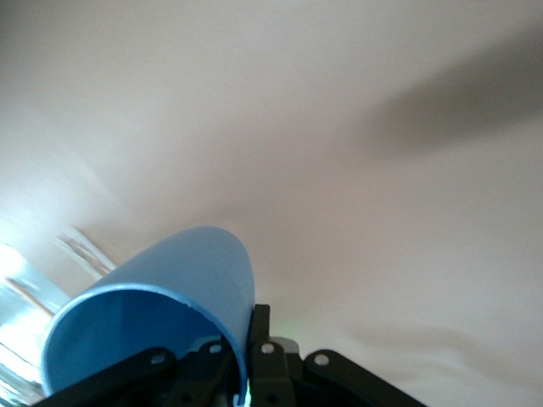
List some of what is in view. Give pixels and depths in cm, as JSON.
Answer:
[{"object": "cup", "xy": [182, 289], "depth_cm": 11.0}]

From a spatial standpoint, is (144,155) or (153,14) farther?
(144,155)

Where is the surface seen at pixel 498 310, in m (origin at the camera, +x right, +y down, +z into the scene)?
(0.319, 0.150, 0.461)

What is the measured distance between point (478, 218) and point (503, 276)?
0.334 ft

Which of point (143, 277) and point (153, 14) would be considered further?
point (153, 14)

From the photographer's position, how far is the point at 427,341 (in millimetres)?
557

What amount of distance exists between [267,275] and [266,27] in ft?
1.408

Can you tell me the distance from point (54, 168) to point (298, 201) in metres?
0.564

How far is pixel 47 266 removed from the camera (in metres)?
1.122

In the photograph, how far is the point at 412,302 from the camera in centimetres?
51.8

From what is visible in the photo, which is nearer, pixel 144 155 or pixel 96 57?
pixel 96 57

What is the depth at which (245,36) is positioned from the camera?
36.9 cm

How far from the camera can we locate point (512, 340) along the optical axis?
48.1cm

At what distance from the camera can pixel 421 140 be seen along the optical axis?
14.27 inches

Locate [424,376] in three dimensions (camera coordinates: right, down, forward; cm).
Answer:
(28.6, 32.5, 61.7)

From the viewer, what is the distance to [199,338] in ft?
0.594

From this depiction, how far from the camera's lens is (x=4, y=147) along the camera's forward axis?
0.741 metres

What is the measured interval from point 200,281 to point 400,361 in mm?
629
